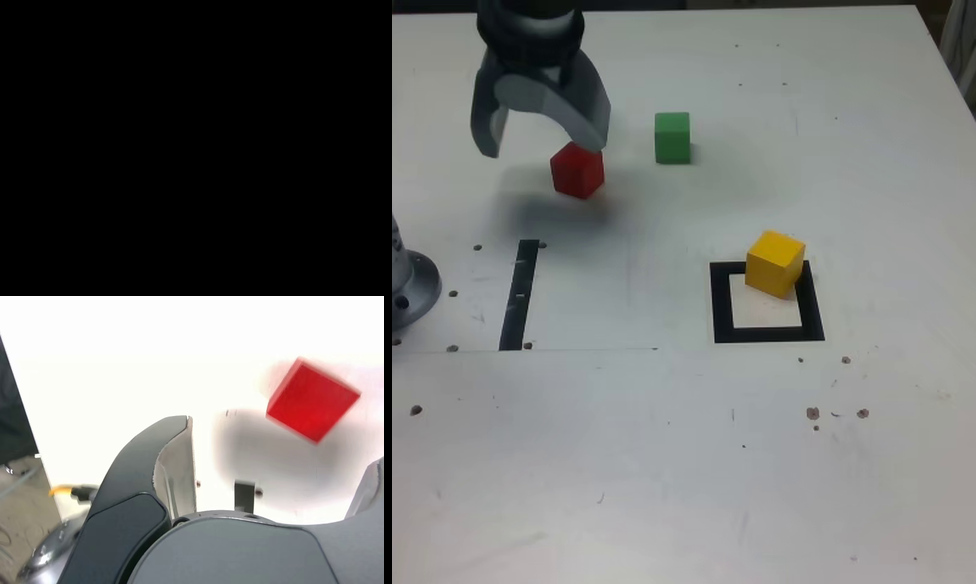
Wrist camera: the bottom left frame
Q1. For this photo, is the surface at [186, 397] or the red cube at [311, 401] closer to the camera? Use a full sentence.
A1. In the comparison between the surface at [186, 397] and the red cube at [311, 401], the closer to the camera is the red cube at [311, 401].

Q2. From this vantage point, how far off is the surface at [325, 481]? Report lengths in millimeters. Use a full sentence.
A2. In this image, the depth of the surface at [325, 481] is roughly 206 mm.

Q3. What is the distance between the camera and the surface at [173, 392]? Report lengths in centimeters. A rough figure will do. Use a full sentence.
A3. The surface at [173, 392] sits 22 cm from the camera.

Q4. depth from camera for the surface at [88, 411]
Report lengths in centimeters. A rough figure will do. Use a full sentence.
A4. The camera is separated from the surface at [88, 411] by 27 cm.

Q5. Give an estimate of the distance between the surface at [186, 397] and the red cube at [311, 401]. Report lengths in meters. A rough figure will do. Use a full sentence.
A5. A string stretched from the surface at [186, 397] to the red cube at [311, 401] would measure 0.11 m.

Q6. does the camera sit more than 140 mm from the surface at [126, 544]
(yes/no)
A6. no

